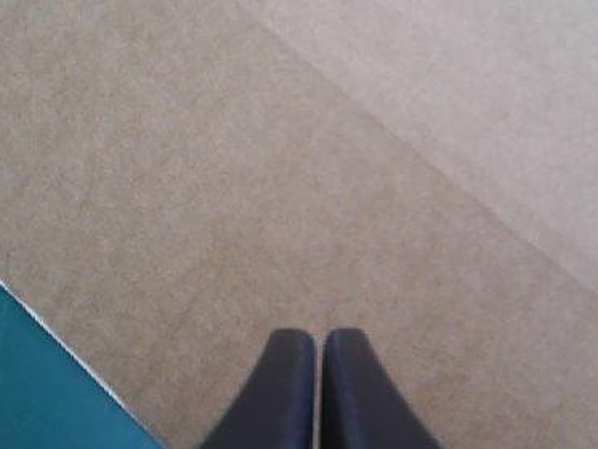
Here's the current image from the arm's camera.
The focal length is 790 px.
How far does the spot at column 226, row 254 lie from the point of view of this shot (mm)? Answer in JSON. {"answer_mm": 205}
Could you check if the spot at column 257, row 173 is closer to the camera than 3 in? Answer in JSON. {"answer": false}
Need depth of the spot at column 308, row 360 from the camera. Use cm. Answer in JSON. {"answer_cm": 10.6}
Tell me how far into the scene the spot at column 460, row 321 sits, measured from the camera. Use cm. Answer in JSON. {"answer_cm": 19.8}
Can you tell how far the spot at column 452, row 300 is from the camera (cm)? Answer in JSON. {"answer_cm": 19.9}
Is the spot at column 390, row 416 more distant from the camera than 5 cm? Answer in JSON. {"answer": true}
